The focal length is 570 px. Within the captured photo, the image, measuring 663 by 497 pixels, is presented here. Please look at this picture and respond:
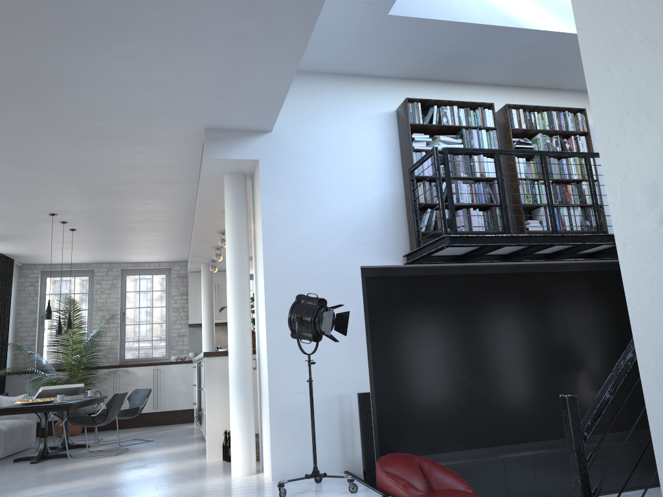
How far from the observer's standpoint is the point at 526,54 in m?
6.05

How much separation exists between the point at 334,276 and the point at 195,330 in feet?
24.0

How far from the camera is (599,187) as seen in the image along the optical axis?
251 inches

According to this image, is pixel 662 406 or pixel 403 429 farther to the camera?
pixel 403 429

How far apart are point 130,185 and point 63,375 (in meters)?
5.25

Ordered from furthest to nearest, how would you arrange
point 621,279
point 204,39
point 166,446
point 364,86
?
point 166,446, point 621,279, point 364,86, point 204,39

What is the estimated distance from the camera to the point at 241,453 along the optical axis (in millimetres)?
5424

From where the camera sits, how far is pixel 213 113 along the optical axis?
210 inches

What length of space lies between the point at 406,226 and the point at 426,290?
2.31 ft

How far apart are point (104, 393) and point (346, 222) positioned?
7.52 meters

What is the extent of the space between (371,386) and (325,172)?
7.14ft

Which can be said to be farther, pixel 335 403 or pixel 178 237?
pixel 178 237

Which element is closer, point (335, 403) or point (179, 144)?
point (335, 403)

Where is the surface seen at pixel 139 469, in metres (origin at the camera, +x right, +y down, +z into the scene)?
(-2.07, 2.63, 6.18)

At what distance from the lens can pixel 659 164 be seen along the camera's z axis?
101 centimetres

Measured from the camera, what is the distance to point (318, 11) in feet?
12.8

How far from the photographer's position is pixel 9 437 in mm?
7968

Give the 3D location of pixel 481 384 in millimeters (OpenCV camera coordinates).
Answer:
(1540, 1637, 5895)

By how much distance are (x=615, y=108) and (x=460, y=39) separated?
4895mm

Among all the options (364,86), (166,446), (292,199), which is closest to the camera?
(292,199)

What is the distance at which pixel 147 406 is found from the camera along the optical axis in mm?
11062

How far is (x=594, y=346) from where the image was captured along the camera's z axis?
20.8 feet

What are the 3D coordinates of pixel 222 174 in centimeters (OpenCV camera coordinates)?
(-116, -54, 610)
